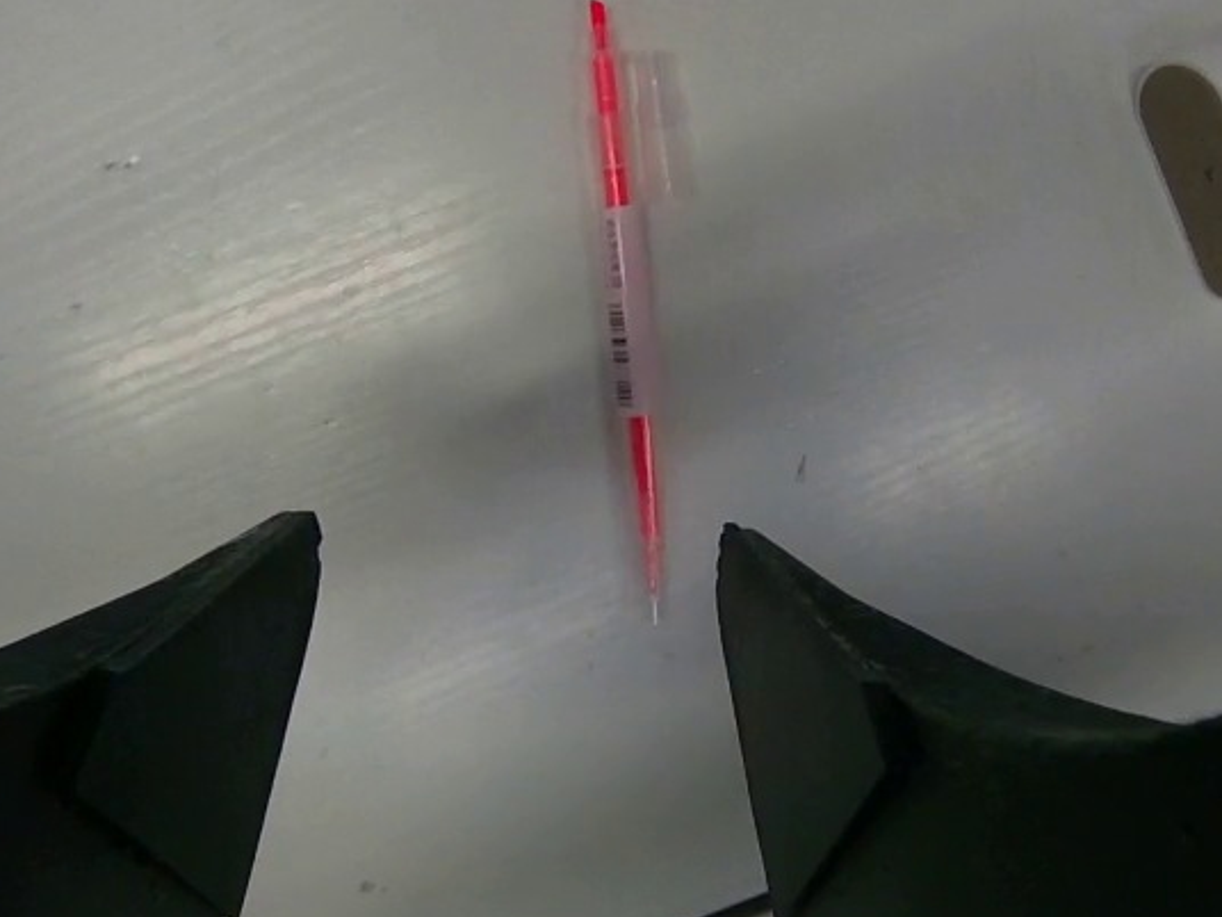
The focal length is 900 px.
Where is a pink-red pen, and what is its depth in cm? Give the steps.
Position in the image: (625, 272)
Endpoints: (607, 13), (653, 616)
Apparent span = √((653 - 607)² + (616 - 13)²) = 605 px
True span ≈ 14.3 cm
Depth = focal length × true span / apparent span = 900 × 14.3 / 605 = 21.3 cm
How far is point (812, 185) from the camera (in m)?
0.208
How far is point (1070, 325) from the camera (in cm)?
21.5
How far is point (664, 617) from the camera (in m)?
0.227
